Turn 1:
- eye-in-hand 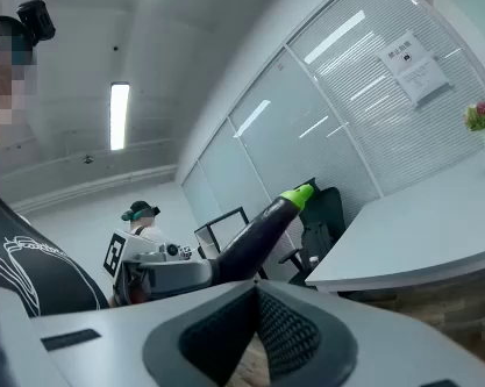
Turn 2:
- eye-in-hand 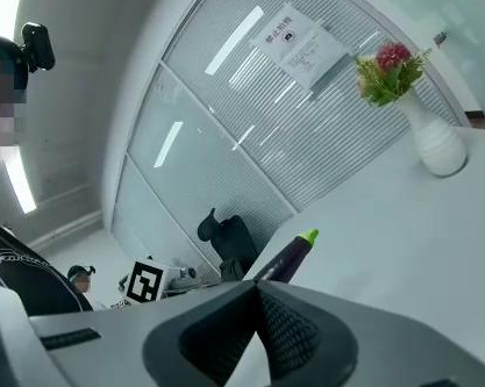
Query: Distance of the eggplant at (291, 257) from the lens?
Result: 0.23 metres
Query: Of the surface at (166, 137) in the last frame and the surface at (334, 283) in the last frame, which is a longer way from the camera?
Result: the surface at (166, 137) in the last frame
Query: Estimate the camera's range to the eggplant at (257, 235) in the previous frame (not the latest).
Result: 0.15 metres
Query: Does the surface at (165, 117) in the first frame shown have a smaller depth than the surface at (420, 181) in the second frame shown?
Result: no
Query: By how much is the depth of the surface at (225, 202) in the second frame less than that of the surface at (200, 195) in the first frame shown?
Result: 1.92 metres
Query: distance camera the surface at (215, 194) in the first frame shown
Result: 2.92 metres
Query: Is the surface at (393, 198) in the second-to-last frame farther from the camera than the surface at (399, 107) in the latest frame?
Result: yes
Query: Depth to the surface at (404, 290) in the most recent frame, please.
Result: 0.17 metres
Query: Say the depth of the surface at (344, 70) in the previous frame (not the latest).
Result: 1.11 metres
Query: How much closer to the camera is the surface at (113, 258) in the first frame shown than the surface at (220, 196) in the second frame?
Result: 1.20 metres
